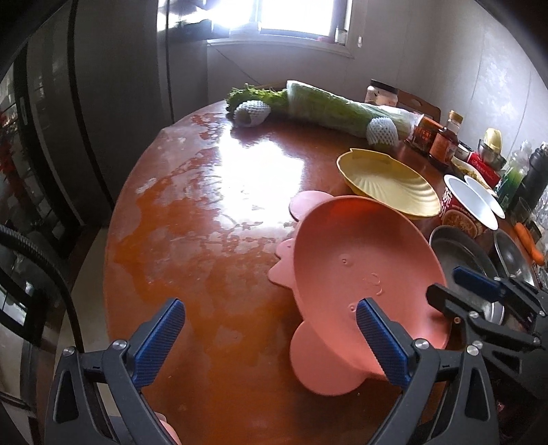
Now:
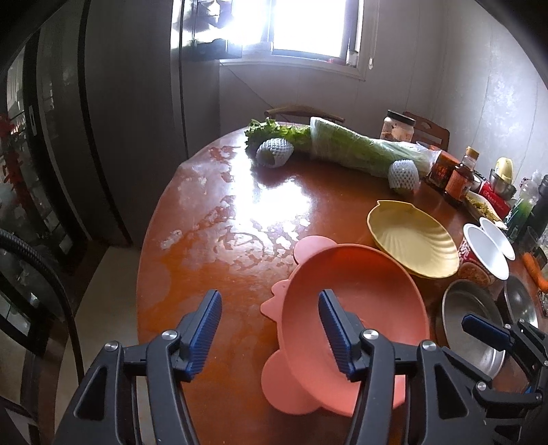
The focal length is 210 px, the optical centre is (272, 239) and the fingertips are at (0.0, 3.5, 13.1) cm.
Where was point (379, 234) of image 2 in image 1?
[353, 178]
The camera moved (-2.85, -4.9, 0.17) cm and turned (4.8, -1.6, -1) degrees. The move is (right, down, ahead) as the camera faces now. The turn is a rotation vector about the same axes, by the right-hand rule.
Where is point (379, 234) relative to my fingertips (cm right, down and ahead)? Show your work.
Match in image 1: (353, 178)
Lens distortion: too large to triangulate
Estimated depth ≈ 24.6 cm
Right of the camera ≈ 13.9 cm
Down from the camera ≈ -0.7 cm
From the fingertips = (right, down, depth) - fingertips = (13.9, -0.7, 24.6) - (0.0, 3.5, 13.1) = (13.9, -4.2, 11.5) cm
Between the fingers? no
